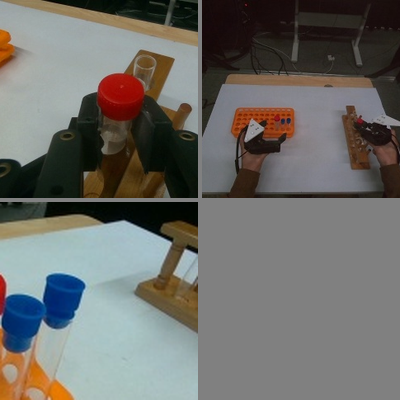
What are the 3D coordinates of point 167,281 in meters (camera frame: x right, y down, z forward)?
(0.074, -0.021, 0.410)

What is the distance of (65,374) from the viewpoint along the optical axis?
0.267 m

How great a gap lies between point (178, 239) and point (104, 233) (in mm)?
224

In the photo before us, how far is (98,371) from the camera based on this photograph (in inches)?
11.13

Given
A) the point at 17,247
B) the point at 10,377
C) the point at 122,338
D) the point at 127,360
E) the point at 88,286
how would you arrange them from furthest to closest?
1. the point at 17,247
2. the point at 88,286
3. the point at 122,338
4. the point at 127,360
5. the point at 10,377

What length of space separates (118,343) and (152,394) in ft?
0.205

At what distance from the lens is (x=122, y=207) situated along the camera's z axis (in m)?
1.298

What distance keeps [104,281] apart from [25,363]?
29.6 centimetres

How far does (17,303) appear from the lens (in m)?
0.126

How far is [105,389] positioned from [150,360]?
66 millimetres

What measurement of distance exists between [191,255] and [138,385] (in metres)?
0.345

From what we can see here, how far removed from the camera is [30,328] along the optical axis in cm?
12.5

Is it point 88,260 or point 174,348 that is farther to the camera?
point 88,260

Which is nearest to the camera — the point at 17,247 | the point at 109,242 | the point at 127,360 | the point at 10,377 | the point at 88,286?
the point at 10,377

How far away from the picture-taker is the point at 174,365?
1.051 feet

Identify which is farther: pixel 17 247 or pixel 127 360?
pixel 17 247

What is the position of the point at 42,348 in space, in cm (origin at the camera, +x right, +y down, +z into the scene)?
(-2.6, 2.1, 15.1)

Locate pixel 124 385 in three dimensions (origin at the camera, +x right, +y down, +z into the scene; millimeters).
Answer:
(20, 68, 277)

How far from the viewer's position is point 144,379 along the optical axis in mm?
291

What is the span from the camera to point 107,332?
1.097 feet

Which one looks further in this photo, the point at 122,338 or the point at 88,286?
the point at 88,286

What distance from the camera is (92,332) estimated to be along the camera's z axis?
12.86 inches
